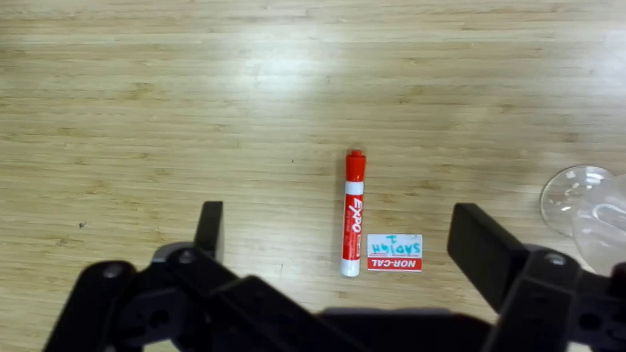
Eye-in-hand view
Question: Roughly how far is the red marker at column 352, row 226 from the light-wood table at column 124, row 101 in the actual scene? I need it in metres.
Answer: about 0.257m

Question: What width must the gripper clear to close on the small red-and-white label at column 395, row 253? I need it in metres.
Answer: about 0.052m

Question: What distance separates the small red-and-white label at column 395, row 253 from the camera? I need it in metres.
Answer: about 0.407m

